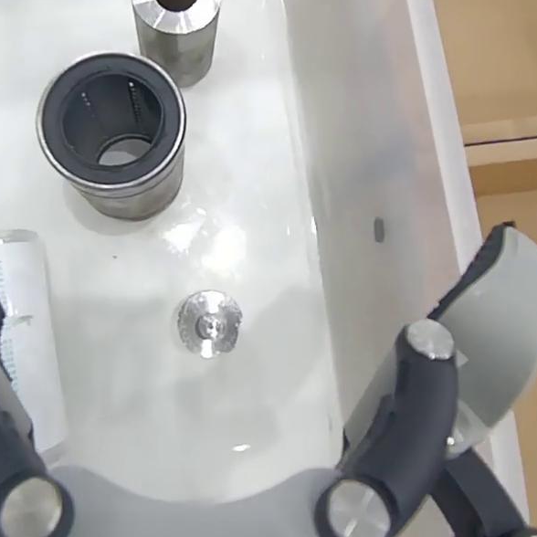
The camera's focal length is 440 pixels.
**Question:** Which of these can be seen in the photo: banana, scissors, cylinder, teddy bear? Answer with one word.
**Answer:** Cylinder

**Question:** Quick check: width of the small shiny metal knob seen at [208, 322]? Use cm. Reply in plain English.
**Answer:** 3.0 cm, roughly.

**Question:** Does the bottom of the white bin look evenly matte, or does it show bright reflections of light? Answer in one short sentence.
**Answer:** It shows bright reflections of light.

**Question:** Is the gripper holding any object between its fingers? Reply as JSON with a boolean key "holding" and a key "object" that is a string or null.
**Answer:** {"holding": false, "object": null}

